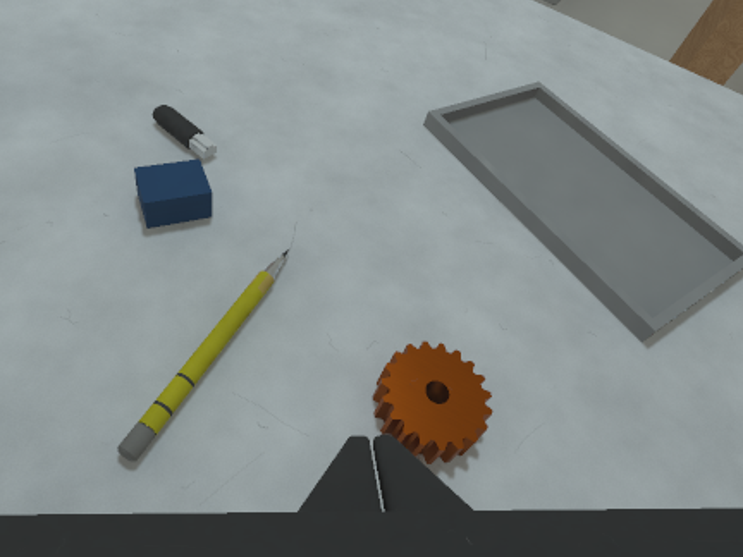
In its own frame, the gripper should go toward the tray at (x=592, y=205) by 18.8 centimetres to the right and 7.9 centimetres up.
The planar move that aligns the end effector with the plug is 11.1 centimetres to the left and 12.7 centimetres up.
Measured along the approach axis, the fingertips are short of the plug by 22.4 centimetres.
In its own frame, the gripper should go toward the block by 10.4 centimetres to the left and 8.1 centimetres up.
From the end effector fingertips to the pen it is 14.3 centimetres.
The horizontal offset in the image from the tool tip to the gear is 3.3 centimetres to the right.
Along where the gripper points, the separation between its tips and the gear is 11.3 centimetres.
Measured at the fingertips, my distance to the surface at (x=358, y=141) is 30.0 centimetres.
